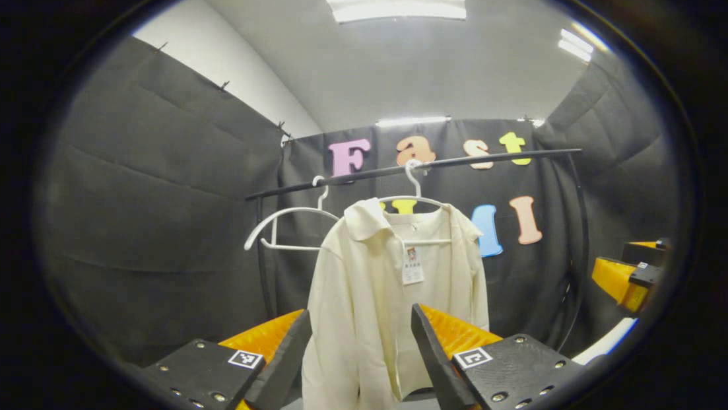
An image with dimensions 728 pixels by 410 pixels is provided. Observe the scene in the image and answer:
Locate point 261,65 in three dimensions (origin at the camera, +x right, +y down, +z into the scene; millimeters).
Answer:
(-1313, -2045, 1899)

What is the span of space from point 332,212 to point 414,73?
2.39 metres

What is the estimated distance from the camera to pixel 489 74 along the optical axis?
1.81 m

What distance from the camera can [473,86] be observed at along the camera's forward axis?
2.12 meters

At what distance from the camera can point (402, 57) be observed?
1968 mm

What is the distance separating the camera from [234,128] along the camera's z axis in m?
1.06

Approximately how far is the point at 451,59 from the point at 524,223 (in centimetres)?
231.0

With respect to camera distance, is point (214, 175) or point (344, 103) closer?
point (214, 175)

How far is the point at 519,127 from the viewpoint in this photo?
1079 mm

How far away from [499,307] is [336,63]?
3225 mm

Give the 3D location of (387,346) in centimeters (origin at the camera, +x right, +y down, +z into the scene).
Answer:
(4.6, 30.8, 31.8)

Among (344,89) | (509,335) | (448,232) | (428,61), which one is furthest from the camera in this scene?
(344,89)

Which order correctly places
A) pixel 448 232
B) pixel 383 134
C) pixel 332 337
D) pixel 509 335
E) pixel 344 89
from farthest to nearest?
1. pixel 344 89
2. pixel 383 134
3. pixel 509 335
4. pixel 448 232
5. pixel 332 337

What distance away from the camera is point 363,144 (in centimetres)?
136.1

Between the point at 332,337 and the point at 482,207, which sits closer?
the point at 332,337

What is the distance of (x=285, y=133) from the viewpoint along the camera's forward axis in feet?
5.25

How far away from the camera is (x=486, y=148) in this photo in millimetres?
1111

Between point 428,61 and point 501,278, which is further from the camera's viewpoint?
point 428,61

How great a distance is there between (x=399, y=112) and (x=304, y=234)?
2762mm

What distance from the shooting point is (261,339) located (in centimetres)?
8.9

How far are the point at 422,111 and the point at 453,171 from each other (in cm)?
227.1

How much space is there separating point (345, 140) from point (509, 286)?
1.45 metres

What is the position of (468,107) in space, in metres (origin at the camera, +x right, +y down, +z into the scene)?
(1.544, -1.616, 2.499)
